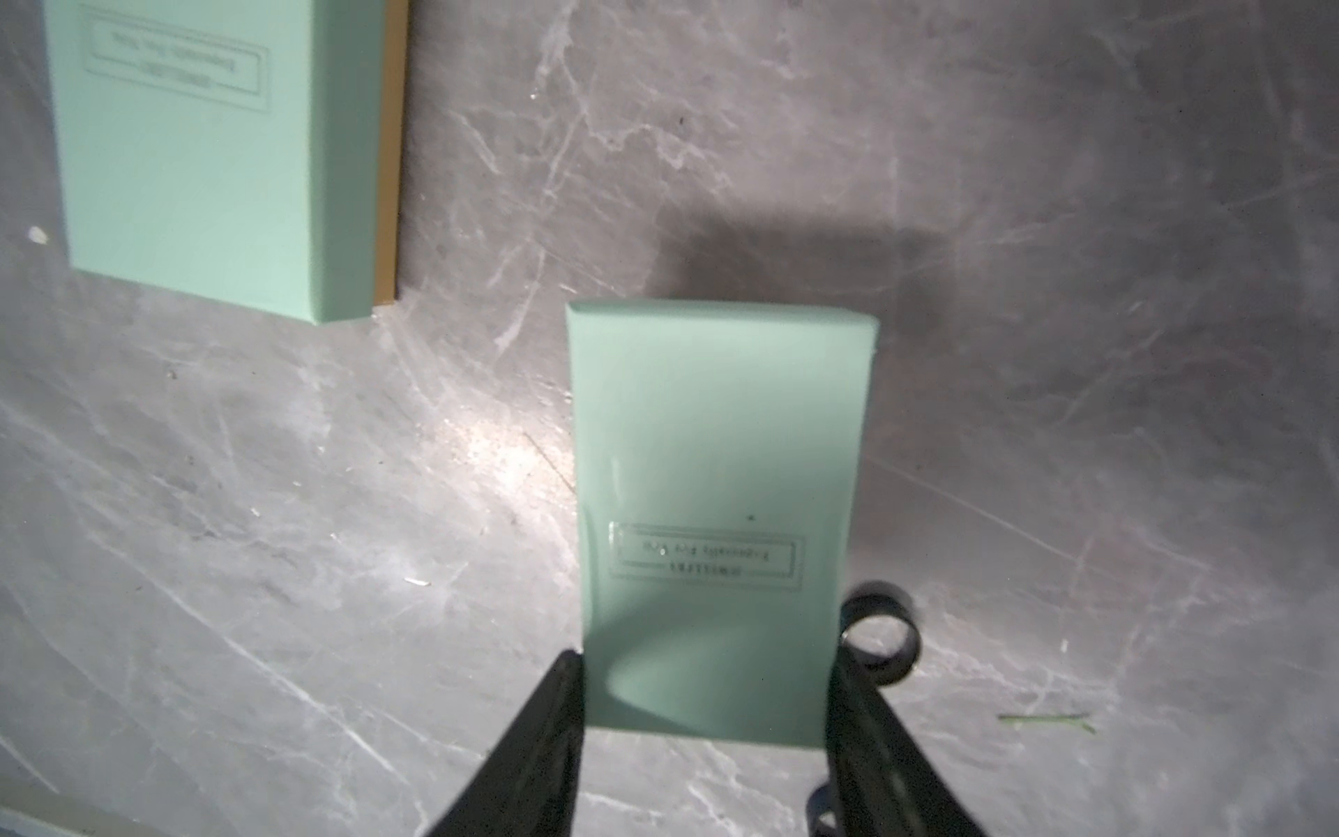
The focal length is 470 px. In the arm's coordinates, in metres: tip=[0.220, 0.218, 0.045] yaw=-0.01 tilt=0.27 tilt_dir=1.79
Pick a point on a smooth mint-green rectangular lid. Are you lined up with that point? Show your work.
Smooth mint-green rectangular lid: pixel (736, 475)
Spot straight below the gripper: (692, 677)
Error right in the picture: about 0.008 m
Error up in the picture: about 0.043 m
Picture right, in the arm's axes = (cos(yaw), sin(yaw)) = (cos(-0.01), sin(-0.01)) = (1.000, -0.010)
Picture up, in the arm's axes = (-sin(yaw), cos(yaw)) = (0.010, 1.000)
Move = error right * picture right + error up * picture up = 0.008 * (1.000, -0.010) + 0.043 * (0.010, 1.000) = (0.008, 0.043) m
New position = tip + move = (0.220, 0.218) + (0.008, 0.043) = (0.228, 0.261) m
Distance to move = sqrt(0.008^2 + 0.043^2) = 0.044 m
Lined up (within 0.02 m)? 0.044 >= 0.02, so no
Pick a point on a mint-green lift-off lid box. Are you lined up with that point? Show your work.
Mint-green lift-off lid box: pixel (230, 106)
Spot straight below the gripper: (692, 677)
Error right in the picture: about -0.084 m
Error up in the picture: about 0.100 m
Picture right, in the arm's axes = (cos(yaw), sin(yaw)) = (cos(-0.01), sin(-0.01)) = (1.000, -0.010)
Picture up, in the arm's axes = (-sin(yaw), cos(yaw)) = (0.010, 1.000)
Move = error right * picture right + error up * picture up = -0.084 * (1.000, -0.010) + 0.100 * (0.010, 1.000) = (-0.083, 0.101) m
New position = tip + move = (0.220, 0.218) + (-0.083, 0.101) = (0.137, 0.319) m
Distance to move = sqrt((-0.083)^2 + 0.101^2) = 0.131 m
Lined up (within 0.02 m)? 0.131 >= 0.02, so no
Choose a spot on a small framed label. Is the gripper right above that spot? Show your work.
Small framed label: pixel (746, 559)
Spot straight below the gripper: (692, 677)
Error right in the picture: about 0.010 m
Error up in the picture: about 0.028 m
Picture right, in the arm's axes = (cos(yaw), sin(yaw)) = (cos(-0.01), sin(-0.01)) = (1.000, -0.010)
Picture up, in the arm's axes = (-sin(yaw), cos(yaw)) = (0.010, 1.000)
Move = error right * picture right + error up * picture up = 0.010 * (1.000, -0.010) + 0.028 * (0.010, 1.000) = (0.010, 0.028) m
New position = tip + move = (0.220, 0.218) + (0.010, 0.028) = (0.230, 0.246) m
Distance to move = sqrt(0.010^2 + 0.028^2) = 0.030 m
Lined up (within 0.02 m)? 0.030 >= 0.02, so no
